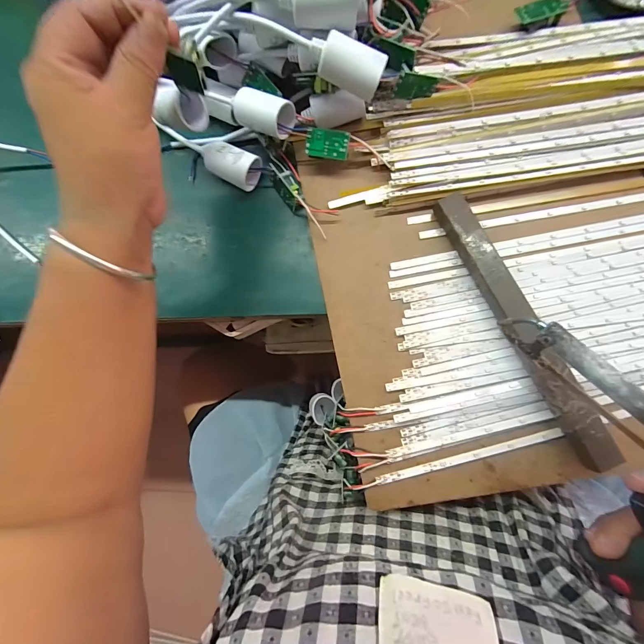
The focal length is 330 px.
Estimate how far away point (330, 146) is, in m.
0.267
